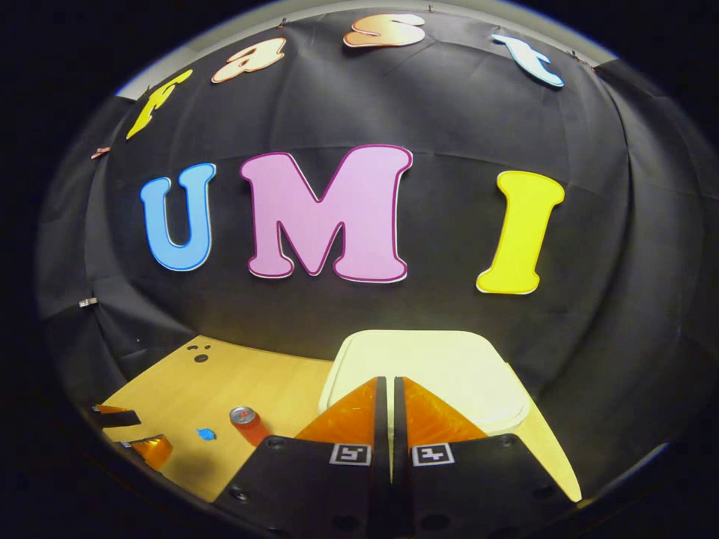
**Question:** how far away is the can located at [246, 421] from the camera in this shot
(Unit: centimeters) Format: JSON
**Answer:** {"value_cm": 31.1}

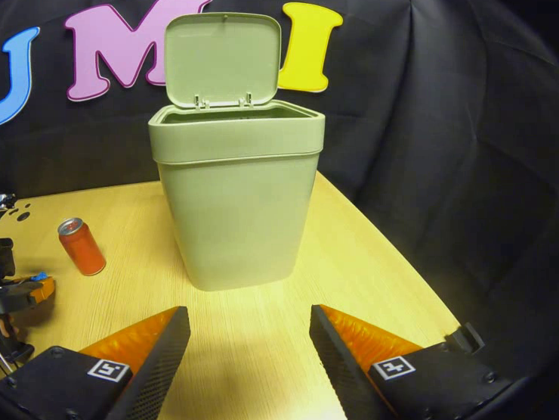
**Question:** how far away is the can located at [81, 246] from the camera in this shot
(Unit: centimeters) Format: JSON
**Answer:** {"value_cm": 31.1}

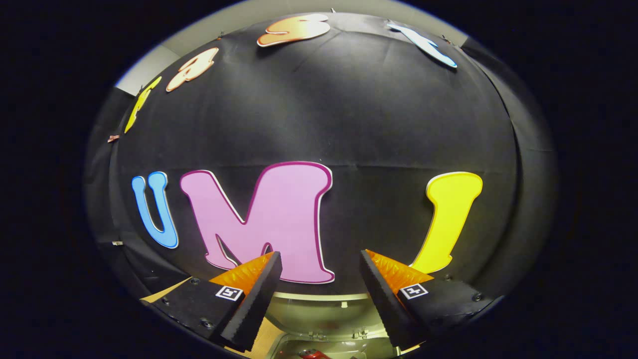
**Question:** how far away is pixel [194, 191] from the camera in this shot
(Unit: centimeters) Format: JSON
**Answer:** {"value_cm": 27.4}

